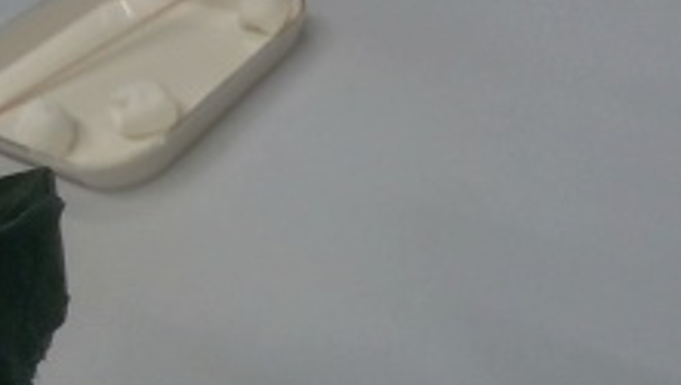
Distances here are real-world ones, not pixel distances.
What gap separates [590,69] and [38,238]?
0.256 m

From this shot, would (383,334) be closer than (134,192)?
Yes

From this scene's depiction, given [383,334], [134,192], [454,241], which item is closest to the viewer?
[383,334]

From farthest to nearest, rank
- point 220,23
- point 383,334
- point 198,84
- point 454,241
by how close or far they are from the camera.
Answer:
1. point 220,23
2. point 198,84
3. point 454,241
4. point 383,334

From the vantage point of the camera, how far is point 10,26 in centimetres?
34.1

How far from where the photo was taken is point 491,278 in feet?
0.691

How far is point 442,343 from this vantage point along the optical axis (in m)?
0.196

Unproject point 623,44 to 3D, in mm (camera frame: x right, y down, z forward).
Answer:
(124, -65, 294)

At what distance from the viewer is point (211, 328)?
0.209m

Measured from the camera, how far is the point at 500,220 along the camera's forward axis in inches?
8.95

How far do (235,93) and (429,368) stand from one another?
148mm

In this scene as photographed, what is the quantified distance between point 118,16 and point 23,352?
0.327 m

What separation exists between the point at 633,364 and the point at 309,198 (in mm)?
117

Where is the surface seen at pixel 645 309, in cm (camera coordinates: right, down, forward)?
(8.8, 3.3, 19.7)

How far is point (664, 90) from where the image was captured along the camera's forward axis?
10.57 inches

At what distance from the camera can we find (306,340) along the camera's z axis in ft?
0.662

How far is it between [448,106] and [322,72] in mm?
63

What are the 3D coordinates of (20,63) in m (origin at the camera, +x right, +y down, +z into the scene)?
(-0.168, -0.068, 0.343)

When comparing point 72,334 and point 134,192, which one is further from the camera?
point 134,192

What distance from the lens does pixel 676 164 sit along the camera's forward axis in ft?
0.780

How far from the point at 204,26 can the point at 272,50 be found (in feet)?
0.221

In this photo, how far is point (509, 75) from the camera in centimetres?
28.7

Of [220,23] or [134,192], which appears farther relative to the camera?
[220,23]
